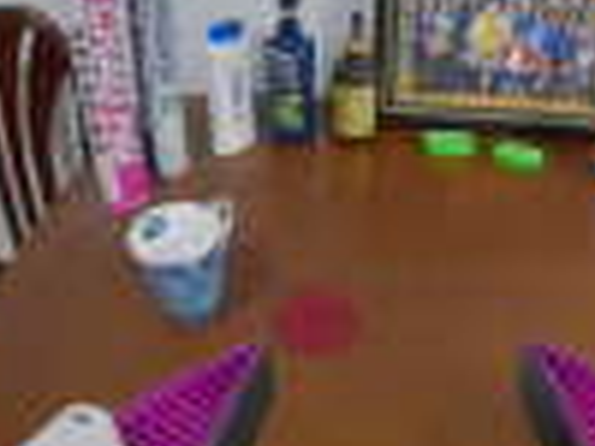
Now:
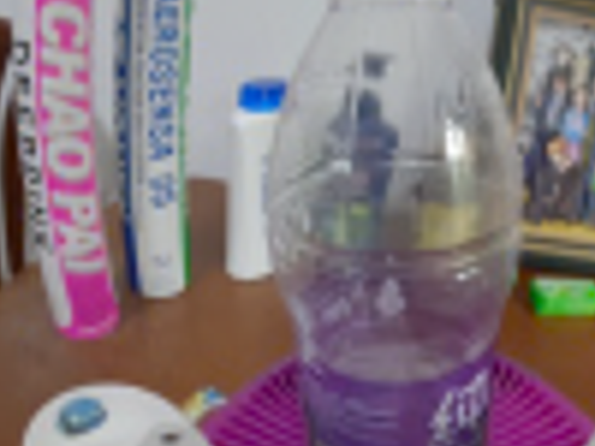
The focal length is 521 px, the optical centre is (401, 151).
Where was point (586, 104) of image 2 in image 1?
[449, 6]
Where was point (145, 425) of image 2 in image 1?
[188, 223]
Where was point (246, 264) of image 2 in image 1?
[226, 144]
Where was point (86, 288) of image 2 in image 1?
[129, 173]
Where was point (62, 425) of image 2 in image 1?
[145, 234]
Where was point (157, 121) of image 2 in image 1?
[162, 59]
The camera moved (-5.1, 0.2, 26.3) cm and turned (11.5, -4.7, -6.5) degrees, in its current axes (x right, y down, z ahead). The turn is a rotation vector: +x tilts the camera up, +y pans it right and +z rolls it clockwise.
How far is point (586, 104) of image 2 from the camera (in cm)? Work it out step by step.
Same point in image 1: (449, 6)
Lens distortion: too large to triangulate
Estimated depth ≈ 58.3 cm
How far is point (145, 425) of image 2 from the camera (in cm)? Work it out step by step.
Same point in image 1: (188, 223)
Lens distortion: too large to triangulate
Estimated depth ≈ 22.6 cm
